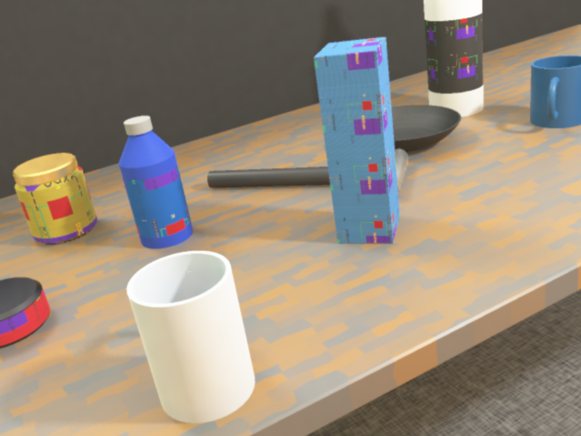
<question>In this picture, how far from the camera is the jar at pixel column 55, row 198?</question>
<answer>roughly 0.749 m</answer>
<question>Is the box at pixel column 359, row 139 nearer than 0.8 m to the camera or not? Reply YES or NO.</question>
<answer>YES</answer>
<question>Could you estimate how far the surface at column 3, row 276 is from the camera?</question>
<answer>roughly 0.718 m</answer>
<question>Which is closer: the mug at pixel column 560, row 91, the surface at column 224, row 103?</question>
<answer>the mug at pixel column 560, row 91</answer>
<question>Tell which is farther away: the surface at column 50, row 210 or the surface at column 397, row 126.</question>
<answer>the surface at column 397, row 126</answer>
